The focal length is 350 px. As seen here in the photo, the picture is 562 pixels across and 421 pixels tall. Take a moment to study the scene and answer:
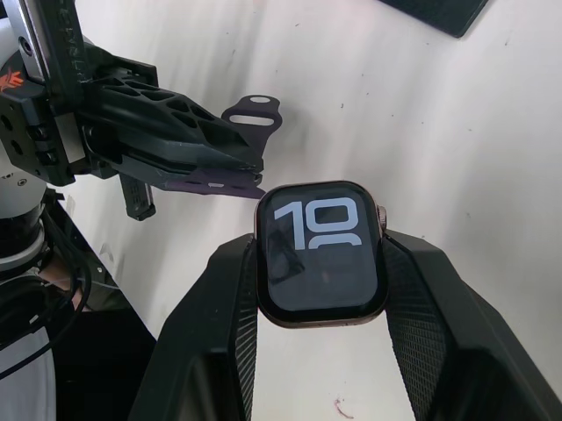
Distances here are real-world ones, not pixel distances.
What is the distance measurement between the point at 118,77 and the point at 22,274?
0.211 metres

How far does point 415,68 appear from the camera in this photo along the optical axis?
0.140 metres

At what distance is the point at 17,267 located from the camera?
10.04 inches

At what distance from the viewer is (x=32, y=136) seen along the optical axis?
0.394 ft

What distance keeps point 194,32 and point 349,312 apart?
26.2 centimetres

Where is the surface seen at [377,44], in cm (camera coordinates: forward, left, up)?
(15.4, -4.2, 7.2)

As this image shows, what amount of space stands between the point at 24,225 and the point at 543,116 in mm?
293

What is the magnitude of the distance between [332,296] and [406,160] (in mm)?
76

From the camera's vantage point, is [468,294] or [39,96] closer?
[468,294]

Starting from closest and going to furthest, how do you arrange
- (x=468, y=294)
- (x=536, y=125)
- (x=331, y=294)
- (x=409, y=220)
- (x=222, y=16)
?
(x=468, y=294), (x=331, y=294), (x=536, y=125), (x=409, y=220), (x=222, y=16)

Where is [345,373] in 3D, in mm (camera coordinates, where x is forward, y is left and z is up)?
(146, -27, -71)

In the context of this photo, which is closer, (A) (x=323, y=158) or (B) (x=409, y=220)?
(B) (x=409, y=220)

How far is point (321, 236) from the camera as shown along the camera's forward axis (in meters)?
0.094

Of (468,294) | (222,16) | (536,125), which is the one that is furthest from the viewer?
(222,16)

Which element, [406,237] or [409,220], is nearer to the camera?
[406,237]

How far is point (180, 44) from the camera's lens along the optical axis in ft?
0.932

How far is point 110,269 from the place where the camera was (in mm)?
350

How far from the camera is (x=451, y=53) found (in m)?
0.131

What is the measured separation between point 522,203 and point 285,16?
0.519 ft

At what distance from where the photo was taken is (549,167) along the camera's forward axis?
0.348 feet

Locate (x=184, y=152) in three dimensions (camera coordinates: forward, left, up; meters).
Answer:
(0.111, 0.032, 0.017)

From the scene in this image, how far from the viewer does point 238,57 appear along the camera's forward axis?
0.741 ft

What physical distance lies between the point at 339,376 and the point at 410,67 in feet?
0.441
